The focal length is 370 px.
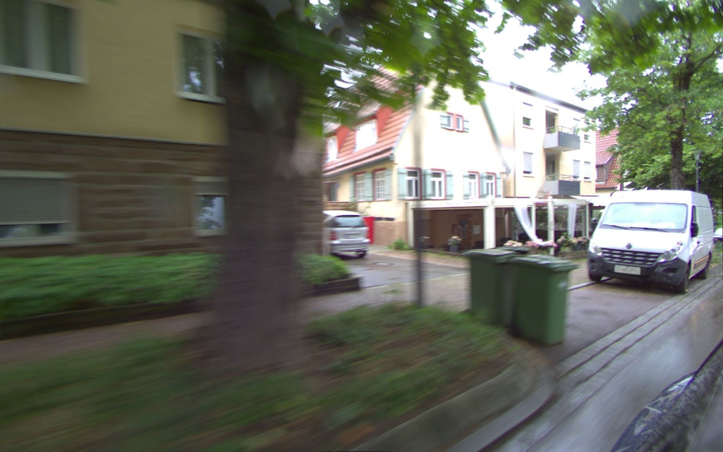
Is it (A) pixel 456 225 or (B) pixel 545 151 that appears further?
(B) pixel 545 151

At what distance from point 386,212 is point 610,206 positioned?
8.47m

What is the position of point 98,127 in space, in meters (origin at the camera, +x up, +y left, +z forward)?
(1.58, 4.52, 6.55)

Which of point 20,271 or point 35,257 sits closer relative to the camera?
point 20,271

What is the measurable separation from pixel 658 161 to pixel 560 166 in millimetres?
5061

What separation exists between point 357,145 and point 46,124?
14.1 meters

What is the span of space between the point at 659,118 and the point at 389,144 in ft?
35.5

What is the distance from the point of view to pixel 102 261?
19.3 feet

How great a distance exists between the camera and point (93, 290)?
495 cm

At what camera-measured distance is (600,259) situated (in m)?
9.33

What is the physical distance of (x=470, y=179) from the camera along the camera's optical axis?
18.9m

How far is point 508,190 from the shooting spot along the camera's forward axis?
21.3 m

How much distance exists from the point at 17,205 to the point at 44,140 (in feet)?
3.69

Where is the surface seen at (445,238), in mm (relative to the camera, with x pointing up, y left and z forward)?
(-757, -4070, 17076)

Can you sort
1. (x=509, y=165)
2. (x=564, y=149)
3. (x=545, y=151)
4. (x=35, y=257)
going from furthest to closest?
(x=564, y=149) > (x=545, y=151) > (x=509, y=165) > (x=35, y=257)

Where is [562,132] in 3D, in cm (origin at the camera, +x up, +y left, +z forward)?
(522, -1245, 2257)

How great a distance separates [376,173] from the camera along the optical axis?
1721 centimetres

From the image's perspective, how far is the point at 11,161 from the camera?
19.6ft

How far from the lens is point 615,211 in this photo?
10696 mm

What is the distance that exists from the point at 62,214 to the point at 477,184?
17.1 metres

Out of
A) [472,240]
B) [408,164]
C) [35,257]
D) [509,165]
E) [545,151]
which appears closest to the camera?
[35,257]

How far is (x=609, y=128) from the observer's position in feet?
50.8

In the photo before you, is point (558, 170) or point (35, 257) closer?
point (35, 257)
